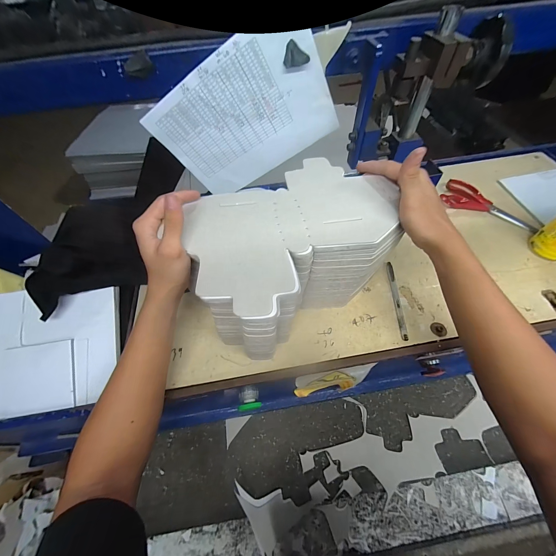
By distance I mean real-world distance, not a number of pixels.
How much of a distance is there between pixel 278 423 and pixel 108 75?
742mm

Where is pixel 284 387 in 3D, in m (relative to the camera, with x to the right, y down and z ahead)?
(0.013, 0.233, 0.523)

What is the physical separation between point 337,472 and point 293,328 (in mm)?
382

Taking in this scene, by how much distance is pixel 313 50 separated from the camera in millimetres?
377

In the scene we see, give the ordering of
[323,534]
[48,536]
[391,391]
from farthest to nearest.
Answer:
[391,391] → [323,534] → [48,536]

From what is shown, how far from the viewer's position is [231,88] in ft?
1.31

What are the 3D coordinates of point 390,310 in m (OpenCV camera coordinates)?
(0.192, 0.056, 0.418)

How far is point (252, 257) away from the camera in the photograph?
278mm

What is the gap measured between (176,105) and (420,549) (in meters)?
0.93

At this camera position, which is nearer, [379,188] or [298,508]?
[379,188]

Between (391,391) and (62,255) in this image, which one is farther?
(391,391)

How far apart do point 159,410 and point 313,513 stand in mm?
447

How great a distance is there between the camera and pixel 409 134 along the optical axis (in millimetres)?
456

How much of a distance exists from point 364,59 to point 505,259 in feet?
1.41

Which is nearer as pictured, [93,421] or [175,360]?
[93,421]

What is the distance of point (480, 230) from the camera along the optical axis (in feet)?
1.65

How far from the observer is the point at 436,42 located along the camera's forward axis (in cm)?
34.1

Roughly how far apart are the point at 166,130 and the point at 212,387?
427 mm

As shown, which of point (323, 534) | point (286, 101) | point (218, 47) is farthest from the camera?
point (323, 534)

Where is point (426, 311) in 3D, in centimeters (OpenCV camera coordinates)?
(25.0, 5.6, 41.4)

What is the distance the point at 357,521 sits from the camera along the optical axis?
51.6 cm

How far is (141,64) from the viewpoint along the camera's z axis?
0.35 metres

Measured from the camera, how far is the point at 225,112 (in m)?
0.43
